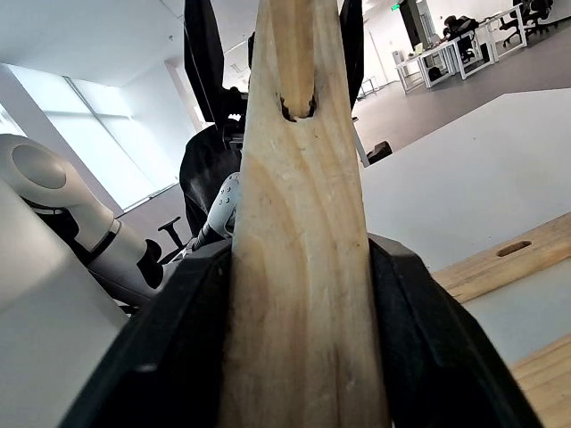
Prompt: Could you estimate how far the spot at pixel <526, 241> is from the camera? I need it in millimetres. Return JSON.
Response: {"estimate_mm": 257}

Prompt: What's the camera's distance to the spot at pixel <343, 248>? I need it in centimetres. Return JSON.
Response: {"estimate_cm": 7.7}

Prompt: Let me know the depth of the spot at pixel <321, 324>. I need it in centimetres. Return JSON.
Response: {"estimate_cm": 6.9}

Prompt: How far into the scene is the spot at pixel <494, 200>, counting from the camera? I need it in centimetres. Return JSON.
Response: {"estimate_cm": 35.9}

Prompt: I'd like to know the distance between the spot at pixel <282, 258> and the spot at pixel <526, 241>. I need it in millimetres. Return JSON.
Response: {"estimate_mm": 289}

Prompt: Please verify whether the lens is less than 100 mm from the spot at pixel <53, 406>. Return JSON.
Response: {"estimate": false}

